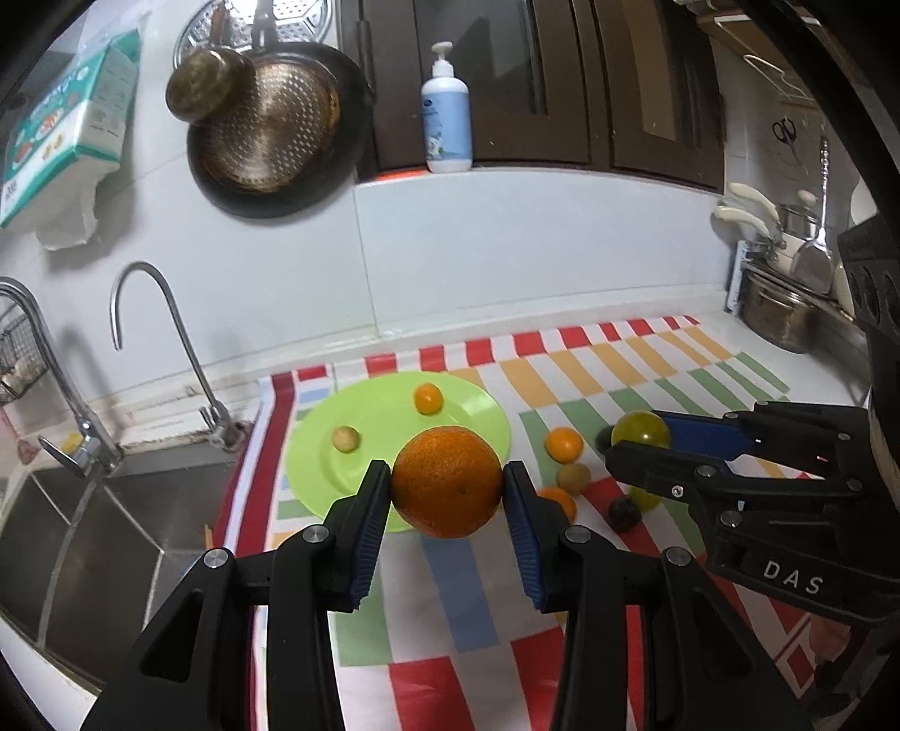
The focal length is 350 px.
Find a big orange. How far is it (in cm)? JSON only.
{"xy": [448, 475], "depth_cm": 10.8}
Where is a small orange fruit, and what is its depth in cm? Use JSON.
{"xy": [563, 442], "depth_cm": 29.1}
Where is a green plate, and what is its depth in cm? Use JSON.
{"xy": [376, 407], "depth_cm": 38.4}
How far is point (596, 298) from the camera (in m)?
0.49
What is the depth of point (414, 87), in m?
0.34
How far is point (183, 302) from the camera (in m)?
0.36
